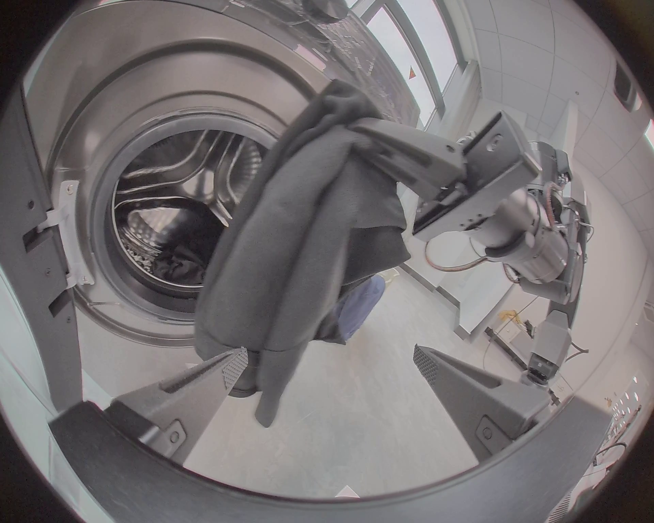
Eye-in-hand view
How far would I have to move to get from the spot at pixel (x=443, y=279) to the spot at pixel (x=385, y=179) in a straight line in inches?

approximately 102.3 inches

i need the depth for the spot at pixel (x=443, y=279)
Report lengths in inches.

approximately 85.0 inches

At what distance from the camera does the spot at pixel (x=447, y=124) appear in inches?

approximately 52.1 inches

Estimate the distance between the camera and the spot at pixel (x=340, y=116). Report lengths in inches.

approximately 3.3 inches

